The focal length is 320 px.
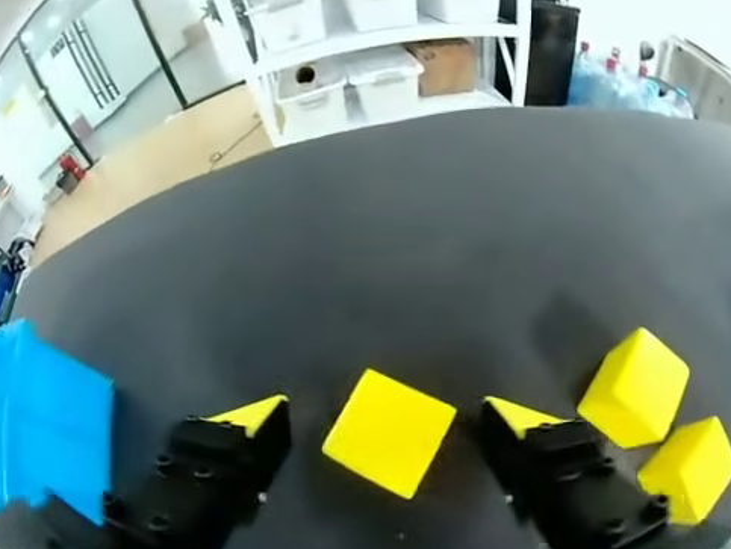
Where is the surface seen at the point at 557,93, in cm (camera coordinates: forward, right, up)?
(117.7, 93.2, 91.4)

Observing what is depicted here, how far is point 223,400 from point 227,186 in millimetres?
150

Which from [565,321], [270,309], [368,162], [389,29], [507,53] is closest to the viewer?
[565,321]

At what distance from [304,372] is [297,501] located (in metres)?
0.054

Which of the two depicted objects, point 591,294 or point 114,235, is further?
point 114,235

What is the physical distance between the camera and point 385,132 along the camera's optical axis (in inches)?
8.33

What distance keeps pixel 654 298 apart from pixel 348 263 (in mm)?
159

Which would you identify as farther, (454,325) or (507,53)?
(507,53)

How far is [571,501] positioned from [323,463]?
0.288 feet

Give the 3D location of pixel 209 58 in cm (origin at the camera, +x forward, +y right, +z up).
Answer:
(209.5, -141.0, 191.8)

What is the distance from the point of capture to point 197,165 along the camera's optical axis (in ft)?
5.237

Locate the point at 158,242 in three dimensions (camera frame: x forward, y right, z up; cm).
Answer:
(19.3, -14.9, 2.4)

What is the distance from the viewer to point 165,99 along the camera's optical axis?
224.8cm

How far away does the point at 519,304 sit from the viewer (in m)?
0.126

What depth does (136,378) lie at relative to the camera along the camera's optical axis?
136 millimetres

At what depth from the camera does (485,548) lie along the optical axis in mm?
75

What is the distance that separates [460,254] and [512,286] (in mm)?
29

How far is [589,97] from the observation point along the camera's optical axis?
3.526 ft

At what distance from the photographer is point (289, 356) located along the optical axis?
0.131 m

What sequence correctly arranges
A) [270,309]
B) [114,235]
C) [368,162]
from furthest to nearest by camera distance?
1. [114,235]
2. [368,162]
3. [270,309]

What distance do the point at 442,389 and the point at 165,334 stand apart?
14.4 cm

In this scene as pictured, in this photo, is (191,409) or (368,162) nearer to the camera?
(191,409)

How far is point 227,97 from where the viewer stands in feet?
7.008
